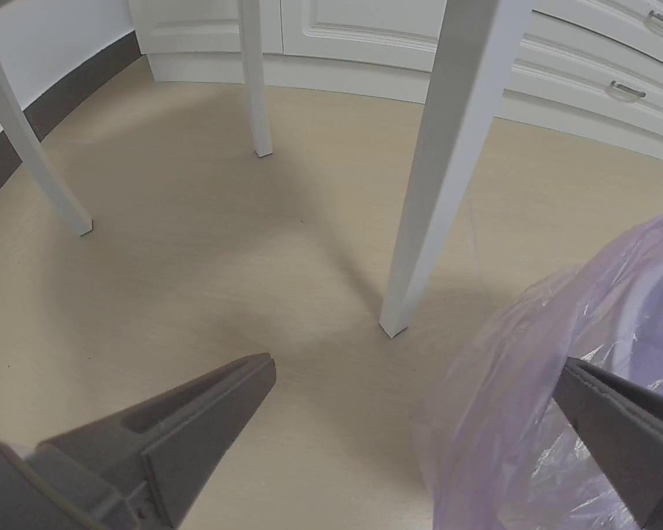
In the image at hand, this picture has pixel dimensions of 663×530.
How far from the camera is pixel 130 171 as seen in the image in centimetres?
50.7

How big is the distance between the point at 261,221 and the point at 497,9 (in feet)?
1.317

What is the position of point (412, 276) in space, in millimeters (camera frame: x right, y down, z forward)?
(60, 10, 221)

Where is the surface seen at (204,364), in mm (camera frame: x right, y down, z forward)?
(-144, 112, 336)

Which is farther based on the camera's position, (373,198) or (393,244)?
(373,198)

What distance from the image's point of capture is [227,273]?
39.4 cm

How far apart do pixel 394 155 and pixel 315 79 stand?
0.291m

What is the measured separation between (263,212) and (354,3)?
1.412ft

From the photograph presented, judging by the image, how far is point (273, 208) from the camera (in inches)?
17.73

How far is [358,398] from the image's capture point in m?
0.309

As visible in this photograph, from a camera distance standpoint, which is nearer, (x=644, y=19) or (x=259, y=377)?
(x=259, y=377)

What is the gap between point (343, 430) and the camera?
0.967 ft

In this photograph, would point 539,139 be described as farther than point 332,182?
Yes

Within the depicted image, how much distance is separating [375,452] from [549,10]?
2.446 ft

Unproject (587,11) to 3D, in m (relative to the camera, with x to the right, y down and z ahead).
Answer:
(0.458, -0.472, 0.301)

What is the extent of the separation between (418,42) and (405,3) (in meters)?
0.084

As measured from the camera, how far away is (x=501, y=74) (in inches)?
3.64

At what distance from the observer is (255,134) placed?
18.62 inches

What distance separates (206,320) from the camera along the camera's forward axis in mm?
363

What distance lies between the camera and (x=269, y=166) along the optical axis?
50.1cm

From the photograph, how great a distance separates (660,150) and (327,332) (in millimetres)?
988
